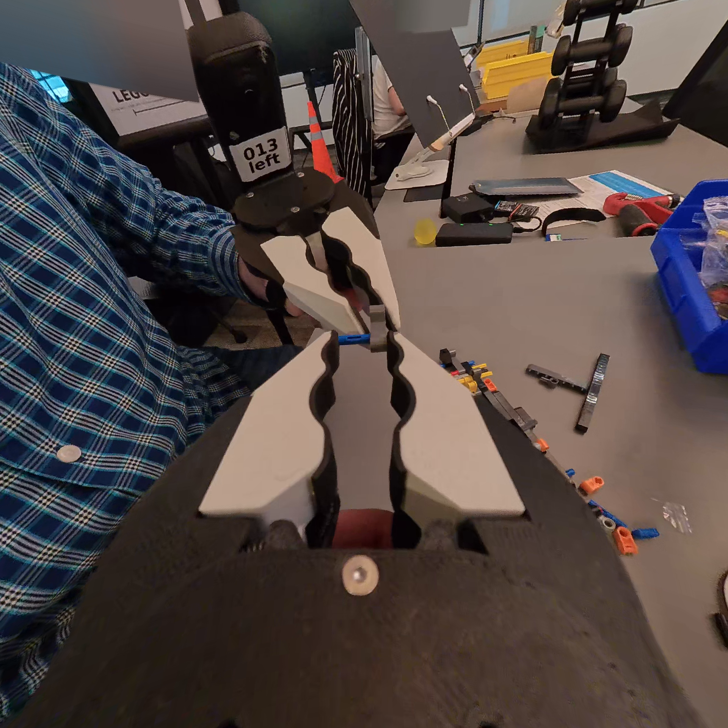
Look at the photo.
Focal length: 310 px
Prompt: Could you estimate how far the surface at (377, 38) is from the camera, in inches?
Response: Depth: 23.8 inches.

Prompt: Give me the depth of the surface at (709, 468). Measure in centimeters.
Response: That's 23.3 centimeters.

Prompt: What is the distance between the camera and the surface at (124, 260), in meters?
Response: Depth: 0.364 meters.

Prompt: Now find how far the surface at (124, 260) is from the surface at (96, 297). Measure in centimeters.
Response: Looks like 16.3 centimeters.

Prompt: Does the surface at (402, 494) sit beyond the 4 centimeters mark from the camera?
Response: Yes.

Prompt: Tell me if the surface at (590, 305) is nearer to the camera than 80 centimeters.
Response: Yes.

